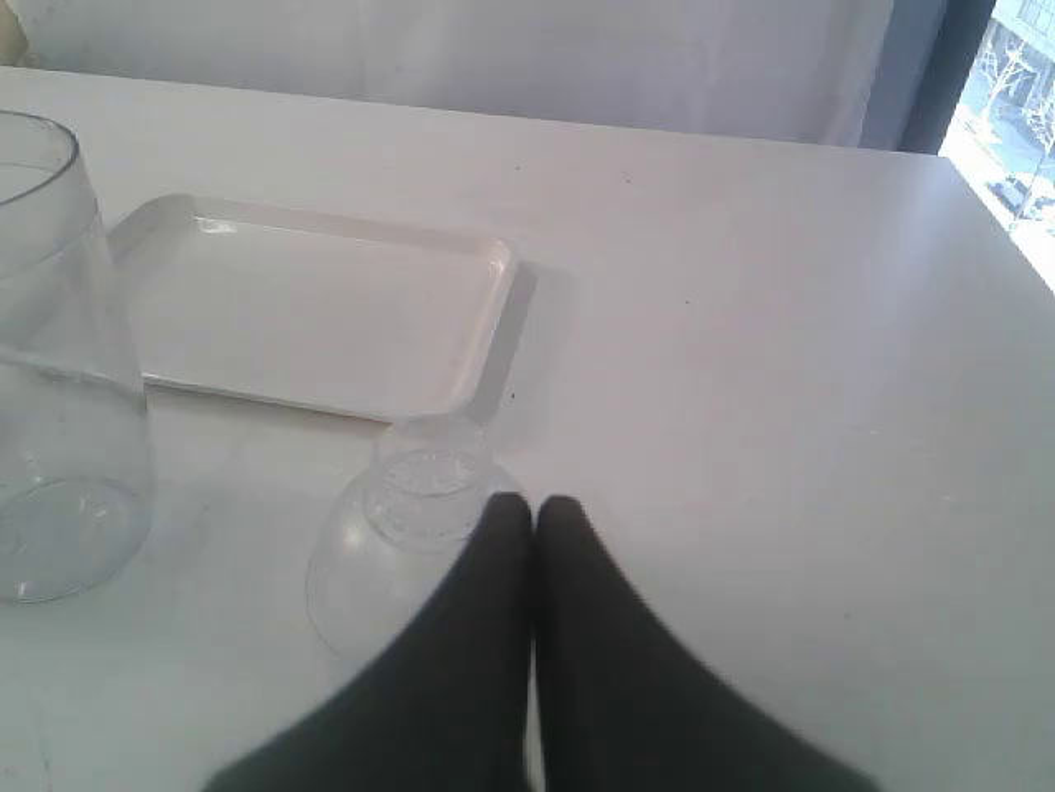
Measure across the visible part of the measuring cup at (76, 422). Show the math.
Actual size ≈ 16.0 cm
Endpoints: (76, 141), (76, 591)
Size in the image = 591 − 141 = 450 px
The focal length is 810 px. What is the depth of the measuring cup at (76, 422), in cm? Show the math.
Distance from the camera = focal length × actual size ÷ size in the image = 810 × 16.0 ÷ 450 = 28.8 cm
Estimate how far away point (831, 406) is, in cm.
41.6
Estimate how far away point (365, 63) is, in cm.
75.0
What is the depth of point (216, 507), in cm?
34.1
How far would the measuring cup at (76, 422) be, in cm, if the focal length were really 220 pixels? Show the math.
Distance from the camera = focal length × actual size ÷ size in the image = 220 × 16.0 ÷ 450 = 7.8 cm
